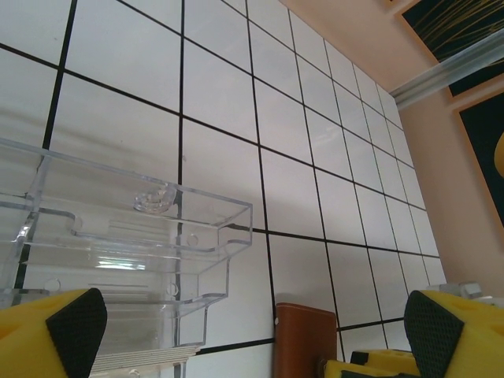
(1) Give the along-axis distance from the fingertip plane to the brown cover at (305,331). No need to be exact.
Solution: Roughly 0.13 m
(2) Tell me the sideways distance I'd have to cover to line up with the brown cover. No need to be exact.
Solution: 0.05 m to the right
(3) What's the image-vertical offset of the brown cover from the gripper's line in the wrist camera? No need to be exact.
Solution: 0.17 m down
